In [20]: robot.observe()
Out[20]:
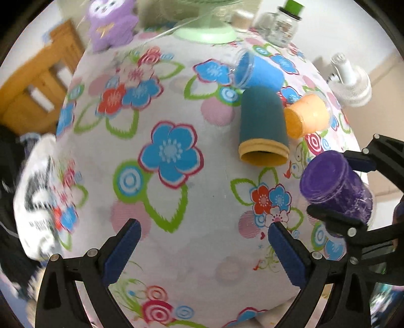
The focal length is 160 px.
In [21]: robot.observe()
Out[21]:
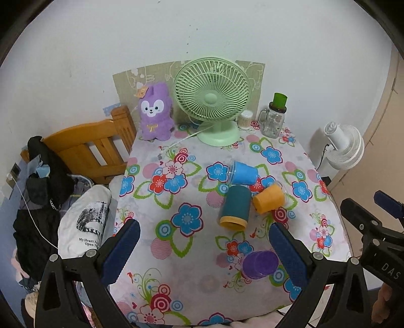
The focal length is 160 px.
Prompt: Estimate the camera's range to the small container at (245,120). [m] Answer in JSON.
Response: {"result_m": 0.593}

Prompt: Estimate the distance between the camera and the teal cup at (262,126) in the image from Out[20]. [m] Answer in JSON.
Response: {"result_m": 0.165}

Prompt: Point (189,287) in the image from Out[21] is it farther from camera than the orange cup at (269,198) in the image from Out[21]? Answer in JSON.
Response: {"result": false}

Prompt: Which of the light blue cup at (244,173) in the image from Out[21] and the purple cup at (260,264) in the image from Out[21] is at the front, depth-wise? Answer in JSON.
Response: {"result": "purple cup"}

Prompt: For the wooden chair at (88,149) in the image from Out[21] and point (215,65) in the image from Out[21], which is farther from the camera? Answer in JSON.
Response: {"result": "wooden chair at (88,149) in the image from Out[21]"}

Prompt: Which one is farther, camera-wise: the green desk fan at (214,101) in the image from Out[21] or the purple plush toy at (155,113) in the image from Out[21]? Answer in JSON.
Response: {"result": "purple plush toy"}

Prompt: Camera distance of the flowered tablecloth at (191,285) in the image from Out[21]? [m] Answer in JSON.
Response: {"result_m": 0.293}

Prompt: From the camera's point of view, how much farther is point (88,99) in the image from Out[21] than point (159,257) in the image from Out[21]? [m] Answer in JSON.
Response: {"result_m": 0.137}

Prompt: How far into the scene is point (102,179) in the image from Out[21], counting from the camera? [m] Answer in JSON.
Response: {"result_m": 0.827}

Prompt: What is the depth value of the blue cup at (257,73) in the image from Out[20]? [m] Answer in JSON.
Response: {"result_m": 0.188}

